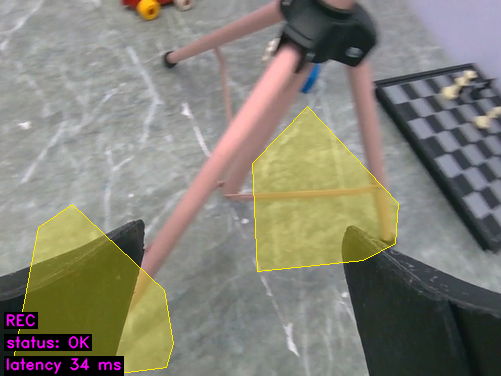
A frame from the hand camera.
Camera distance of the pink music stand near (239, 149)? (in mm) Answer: 191 mm
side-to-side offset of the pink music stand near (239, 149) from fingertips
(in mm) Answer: left by 4 mm
